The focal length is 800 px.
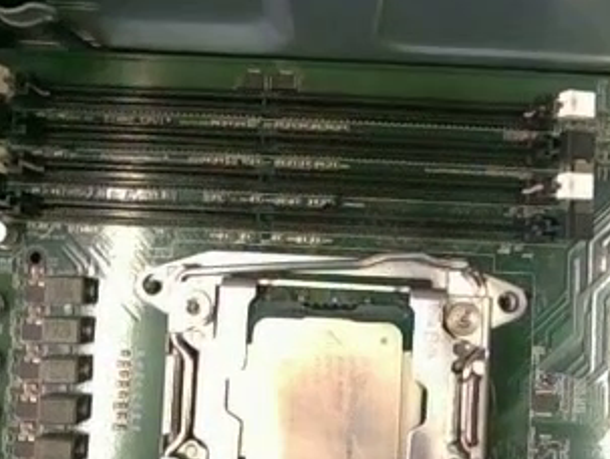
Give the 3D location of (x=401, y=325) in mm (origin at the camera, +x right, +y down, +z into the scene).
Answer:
(25, 25, 205)

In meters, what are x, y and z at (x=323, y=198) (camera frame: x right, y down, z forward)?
(0.005, -0.008, 0.213)

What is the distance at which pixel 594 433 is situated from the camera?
0.205 m

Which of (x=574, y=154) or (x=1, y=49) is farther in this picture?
(x=1, y=49)

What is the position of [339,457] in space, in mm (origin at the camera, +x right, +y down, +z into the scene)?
(9, 57, 199)

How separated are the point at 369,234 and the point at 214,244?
0.135 feet

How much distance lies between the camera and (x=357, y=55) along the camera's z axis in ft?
0.707

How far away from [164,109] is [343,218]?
5.6 centimetres

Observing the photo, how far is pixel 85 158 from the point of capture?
21.4cm

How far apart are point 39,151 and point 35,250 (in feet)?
0.086

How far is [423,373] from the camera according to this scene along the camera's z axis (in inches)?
7.91

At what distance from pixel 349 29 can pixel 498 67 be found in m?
0.045

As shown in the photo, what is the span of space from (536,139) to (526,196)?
0.59 inches

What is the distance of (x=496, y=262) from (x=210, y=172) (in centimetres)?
7.9

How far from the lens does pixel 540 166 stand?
0.674 ft

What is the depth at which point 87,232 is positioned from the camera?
215 millimetres

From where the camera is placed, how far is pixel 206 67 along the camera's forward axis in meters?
0.217

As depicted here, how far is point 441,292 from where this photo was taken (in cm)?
20.5

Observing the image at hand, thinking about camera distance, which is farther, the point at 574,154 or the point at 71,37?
the point at 71,37

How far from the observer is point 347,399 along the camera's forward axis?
20.0 centimetres
